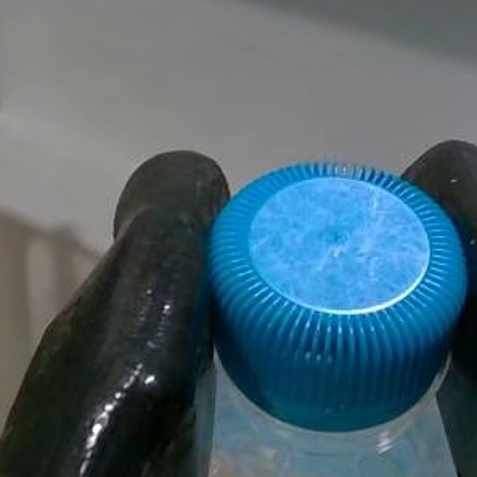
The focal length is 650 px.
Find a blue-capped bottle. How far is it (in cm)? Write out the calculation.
Position in the image: (339, 267)
Edge pixels: (217, 351), (447, 351)
Size in pixels = 447 - 217 = 230 px
Real size ≈ 2.5 cm
Depth = focal length × real size / size in pixels = 650 × 2.5 / 230 = 7.1 cm
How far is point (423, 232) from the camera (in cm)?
7.4
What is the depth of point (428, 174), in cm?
9.1
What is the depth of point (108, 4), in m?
0.335
